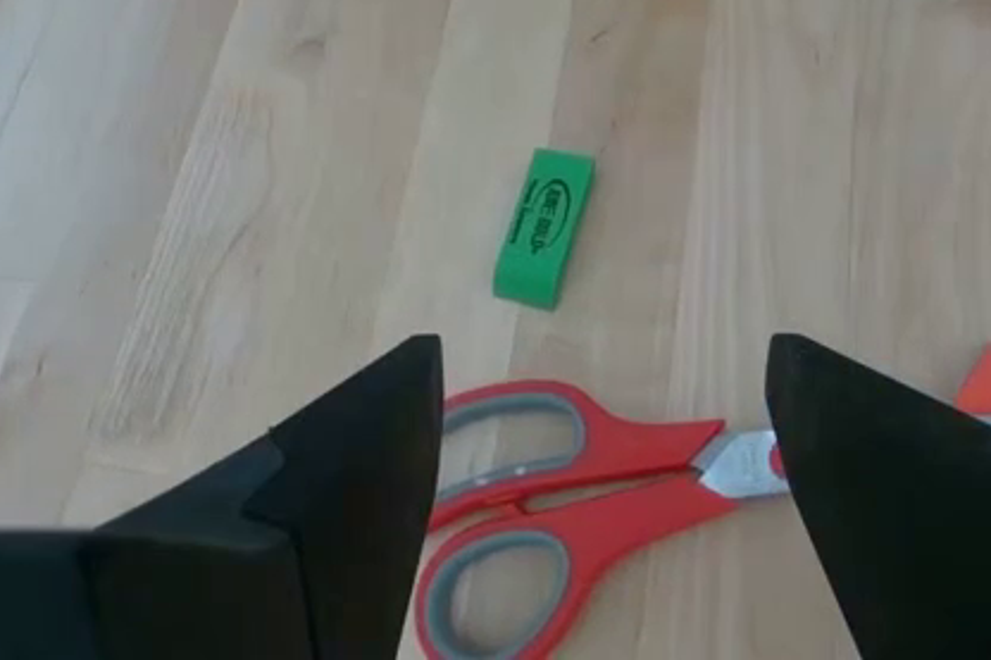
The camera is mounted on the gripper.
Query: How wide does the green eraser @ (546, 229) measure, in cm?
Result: 2.0 centimeters
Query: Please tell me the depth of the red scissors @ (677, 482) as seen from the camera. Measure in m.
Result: 0.196 meters
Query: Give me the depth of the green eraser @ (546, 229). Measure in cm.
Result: 23.5 centimeters
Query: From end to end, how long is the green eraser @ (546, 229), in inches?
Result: 1.9 inches
